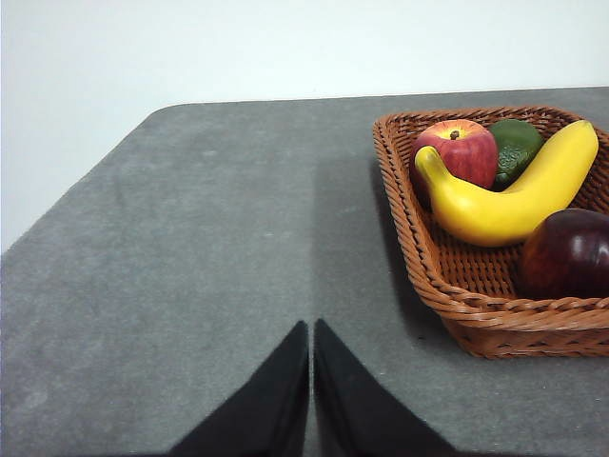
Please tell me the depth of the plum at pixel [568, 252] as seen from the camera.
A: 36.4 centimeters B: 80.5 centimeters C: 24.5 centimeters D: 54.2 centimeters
C
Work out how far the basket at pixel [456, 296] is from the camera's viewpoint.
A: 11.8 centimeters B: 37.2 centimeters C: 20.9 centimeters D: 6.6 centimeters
C
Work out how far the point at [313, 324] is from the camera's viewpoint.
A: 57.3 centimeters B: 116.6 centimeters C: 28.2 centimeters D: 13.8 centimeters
C
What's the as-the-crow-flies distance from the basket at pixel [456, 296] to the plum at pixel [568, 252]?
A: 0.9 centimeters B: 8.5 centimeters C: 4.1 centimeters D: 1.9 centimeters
B
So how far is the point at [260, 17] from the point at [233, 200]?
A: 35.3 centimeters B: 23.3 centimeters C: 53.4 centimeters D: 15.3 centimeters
A
